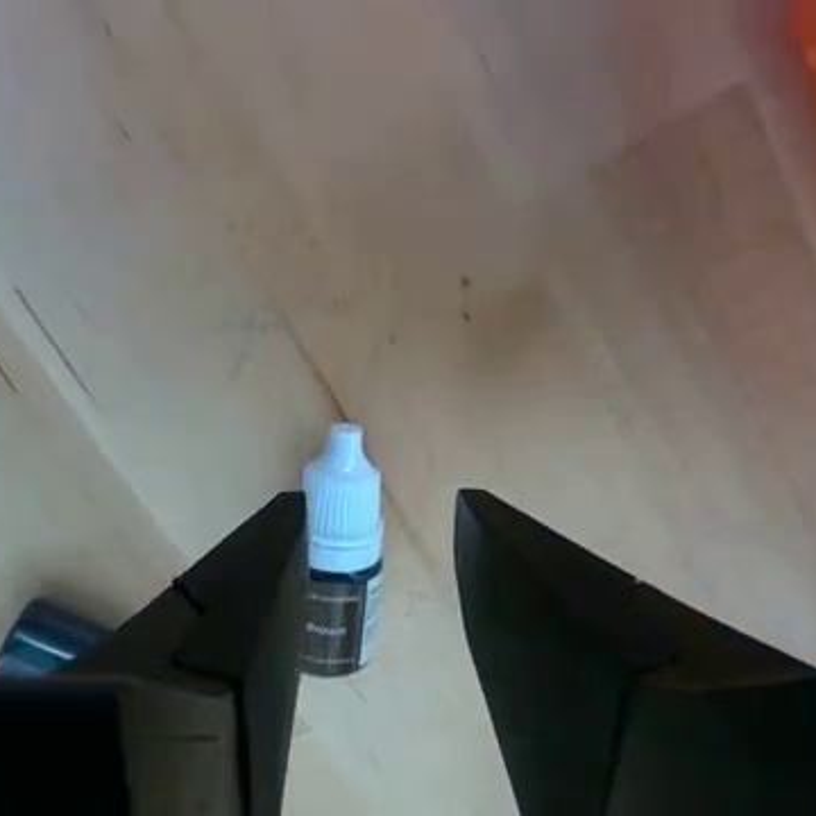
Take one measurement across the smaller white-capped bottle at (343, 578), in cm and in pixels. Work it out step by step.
Real size ≈ 4.7 cm
Opposite edges: (343, 424), (343, 674)
Apparent size = 674 − 424 = 250 px
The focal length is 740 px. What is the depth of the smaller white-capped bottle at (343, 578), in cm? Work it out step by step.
Depth = focal length × real size ÷ apparent size = 740 × 4.7 ÷ 250 = 13.9 cm
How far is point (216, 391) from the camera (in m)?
0.144
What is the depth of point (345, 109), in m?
0.126
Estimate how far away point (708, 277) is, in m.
0.133
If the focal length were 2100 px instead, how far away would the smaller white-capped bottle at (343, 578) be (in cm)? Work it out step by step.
Depth = focal length × real size ÷ apparent size = 2100 × 4.7 ÷ 250 = 39.5 cm
